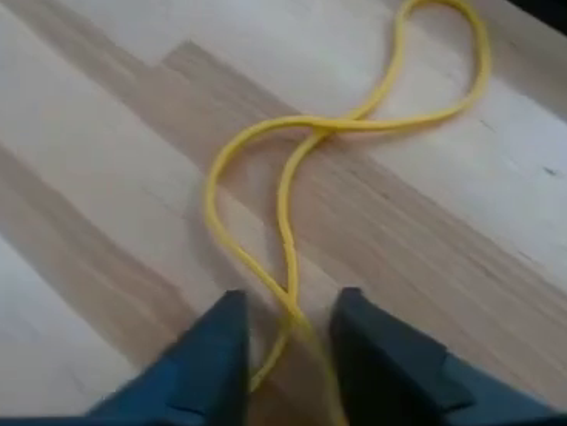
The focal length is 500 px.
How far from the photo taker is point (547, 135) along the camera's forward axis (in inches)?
5.11

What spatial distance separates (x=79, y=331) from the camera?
105 millimetres

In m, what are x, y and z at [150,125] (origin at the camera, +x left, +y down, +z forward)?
(0.033, -0.022, 0.123)

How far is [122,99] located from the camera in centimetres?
12.5

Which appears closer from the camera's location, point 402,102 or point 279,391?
point 279,391

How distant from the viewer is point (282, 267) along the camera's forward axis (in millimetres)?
113

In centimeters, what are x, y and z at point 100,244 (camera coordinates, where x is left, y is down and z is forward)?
(4.2, 0.7, 11.2)

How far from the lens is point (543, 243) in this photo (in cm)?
12.0

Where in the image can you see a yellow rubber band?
[364, 118]

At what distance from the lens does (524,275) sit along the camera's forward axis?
11.7cm

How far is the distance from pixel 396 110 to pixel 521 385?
0.07 metres

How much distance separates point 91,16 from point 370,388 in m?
0.12

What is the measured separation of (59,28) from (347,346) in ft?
0.36

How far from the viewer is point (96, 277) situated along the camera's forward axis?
109 millimetres

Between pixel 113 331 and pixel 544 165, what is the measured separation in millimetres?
109

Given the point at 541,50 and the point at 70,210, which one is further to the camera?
the point at 541,50

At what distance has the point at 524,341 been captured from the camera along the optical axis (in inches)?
4.38
